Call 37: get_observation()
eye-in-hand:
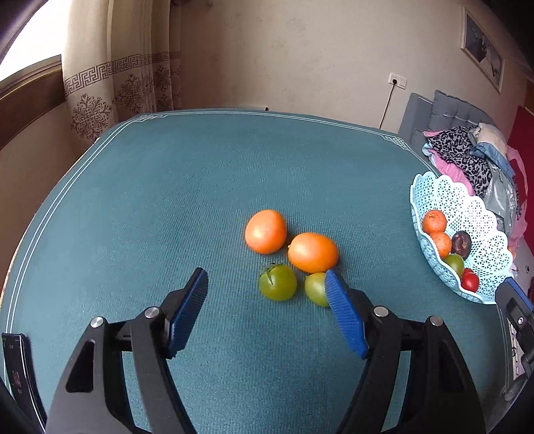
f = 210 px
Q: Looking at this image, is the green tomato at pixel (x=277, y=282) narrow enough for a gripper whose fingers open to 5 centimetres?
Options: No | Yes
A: Yes
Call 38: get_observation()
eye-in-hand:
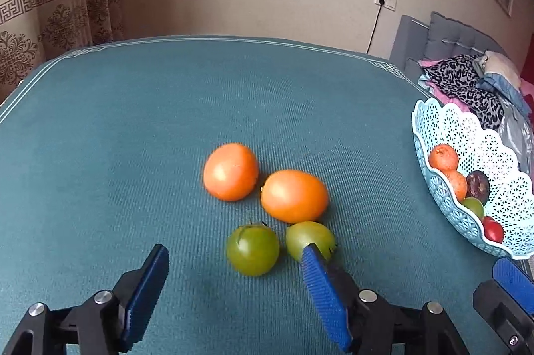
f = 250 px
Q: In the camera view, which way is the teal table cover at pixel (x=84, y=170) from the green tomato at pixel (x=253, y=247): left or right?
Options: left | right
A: left
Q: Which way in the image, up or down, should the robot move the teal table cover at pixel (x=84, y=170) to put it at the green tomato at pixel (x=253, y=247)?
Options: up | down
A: down
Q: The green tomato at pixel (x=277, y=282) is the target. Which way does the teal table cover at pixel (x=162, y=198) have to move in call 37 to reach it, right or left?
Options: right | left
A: right
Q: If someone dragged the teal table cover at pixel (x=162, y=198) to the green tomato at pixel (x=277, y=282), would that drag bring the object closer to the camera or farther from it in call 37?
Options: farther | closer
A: closer
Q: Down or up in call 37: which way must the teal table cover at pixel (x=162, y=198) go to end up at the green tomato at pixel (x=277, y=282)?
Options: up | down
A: down
